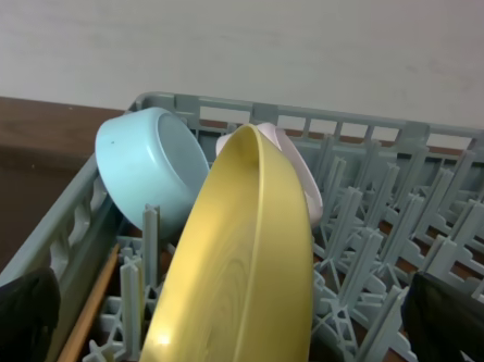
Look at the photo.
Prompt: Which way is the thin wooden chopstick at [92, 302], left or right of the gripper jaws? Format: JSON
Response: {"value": "left"}

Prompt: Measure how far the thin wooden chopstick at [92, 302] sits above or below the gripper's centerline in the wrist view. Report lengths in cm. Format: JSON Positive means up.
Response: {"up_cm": -12.1}

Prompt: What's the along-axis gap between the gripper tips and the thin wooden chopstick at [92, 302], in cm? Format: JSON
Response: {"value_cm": 12.0}

